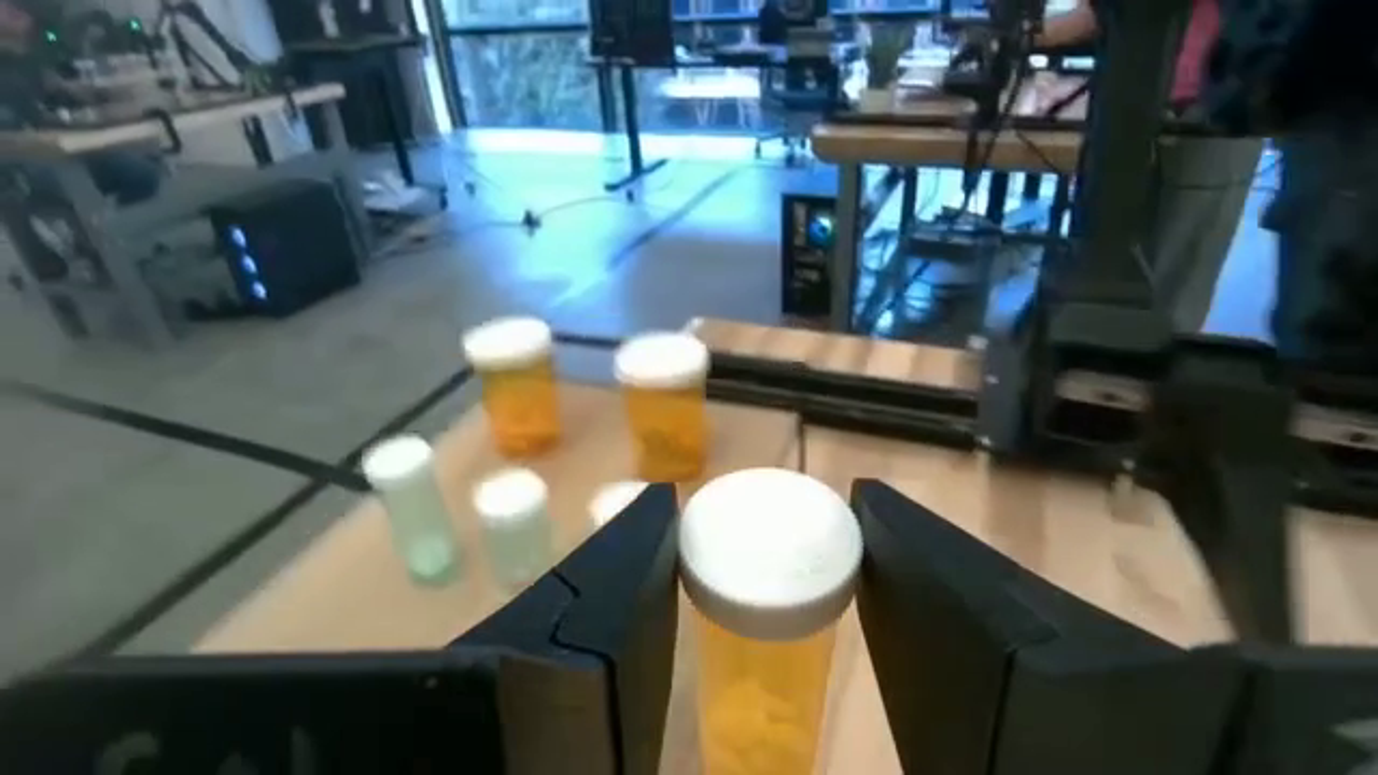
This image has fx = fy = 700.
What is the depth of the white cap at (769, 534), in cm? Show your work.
True size ≈ 2.4 cm
Opposite edges: (769, 470), (769, 638)
Size in the image = 638 - 470 = 168 px
Distance from the camera = focal length · true size / size in the image = 700 · 2.4 / 168 = 10.0 cm
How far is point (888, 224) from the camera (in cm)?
290.1
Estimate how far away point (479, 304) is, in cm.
290.4
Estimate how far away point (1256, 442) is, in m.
0.182
